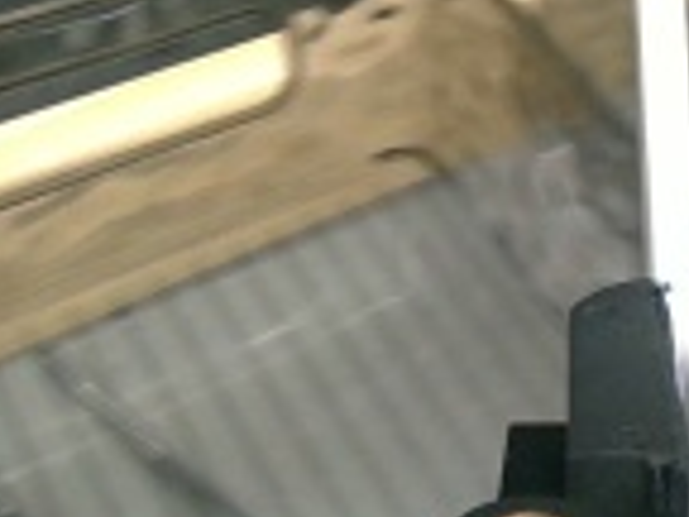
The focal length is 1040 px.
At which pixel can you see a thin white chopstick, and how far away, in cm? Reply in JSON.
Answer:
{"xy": [667, 107], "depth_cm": 11.9}

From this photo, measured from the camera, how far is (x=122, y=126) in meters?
0.25

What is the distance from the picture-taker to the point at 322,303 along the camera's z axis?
0.865 ft

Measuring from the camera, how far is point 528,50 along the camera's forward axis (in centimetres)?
21.7

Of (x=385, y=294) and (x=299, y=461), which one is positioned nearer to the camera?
(x=299, y=461)

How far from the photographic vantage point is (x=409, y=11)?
257mm

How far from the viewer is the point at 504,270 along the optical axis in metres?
0.27

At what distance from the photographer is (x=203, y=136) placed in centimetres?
26.1

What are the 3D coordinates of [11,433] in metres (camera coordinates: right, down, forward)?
(-0.070, 0.038, 0.248)

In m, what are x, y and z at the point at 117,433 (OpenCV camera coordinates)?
(-0.048, 0.039, 0.245)

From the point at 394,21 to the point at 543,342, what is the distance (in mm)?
86

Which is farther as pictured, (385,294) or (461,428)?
(385,294)

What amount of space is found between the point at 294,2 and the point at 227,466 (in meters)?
0.10

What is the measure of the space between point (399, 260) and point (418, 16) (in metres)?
0.06

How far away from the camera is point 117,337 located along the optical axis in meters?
0.26

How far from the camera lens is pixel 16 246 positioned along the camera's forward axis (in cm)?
26.1
